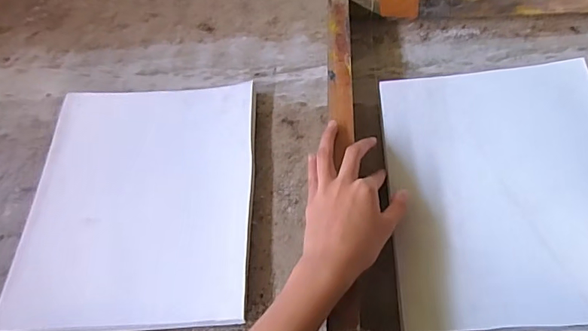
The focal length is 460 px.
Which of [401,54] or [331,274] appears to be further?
[401,54]

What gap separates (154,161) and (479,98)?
356 mm

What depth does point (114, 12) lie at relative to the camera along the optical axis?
673 mm

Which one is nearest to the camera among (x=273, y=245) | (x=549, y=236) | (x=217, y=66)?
(x=549, y=236)

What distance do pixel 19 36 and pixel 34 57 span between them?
5.7 centimetres

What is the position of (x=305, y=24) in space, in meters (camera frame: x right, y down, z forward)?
(0.016, -0.192, 0.622)

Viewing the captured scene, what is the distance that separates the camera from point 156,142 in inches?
20.63

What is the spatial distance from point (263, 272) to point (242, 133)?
0.508 feet

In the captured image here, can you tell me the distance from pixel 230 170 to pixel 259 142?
0.178 ft

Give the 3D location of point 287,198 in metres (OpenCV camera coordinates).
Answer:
(-0.006, 0.035, 0.495)

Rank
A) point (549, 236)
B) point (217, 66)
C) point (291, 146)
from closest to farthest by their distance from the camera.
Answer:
point (549, 236) < point (291, 146) < point (217, 66)

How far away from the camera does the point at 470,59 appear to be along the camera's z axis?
22.04 inches

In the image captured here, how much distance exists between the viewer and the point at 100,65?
0.620m

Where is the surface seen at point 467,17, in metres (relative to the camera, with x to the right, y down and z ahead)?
(0.229, -0.195, 0.589)

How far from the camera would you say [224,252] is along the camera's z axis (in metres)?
0.454

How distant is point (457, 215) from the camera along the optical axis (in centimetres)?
44.1

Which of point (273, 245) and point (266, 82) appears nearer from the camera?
point (273, 245)

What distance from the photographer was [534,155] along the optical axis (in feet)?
1.437

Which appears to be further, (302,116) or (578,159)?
(302,116)

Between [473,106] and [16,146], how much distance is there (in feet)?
1.741

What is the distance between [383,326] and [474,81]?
0.272 m

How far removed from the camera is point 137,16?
2.172ft

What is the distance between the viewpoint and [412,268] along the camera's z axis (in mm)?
430
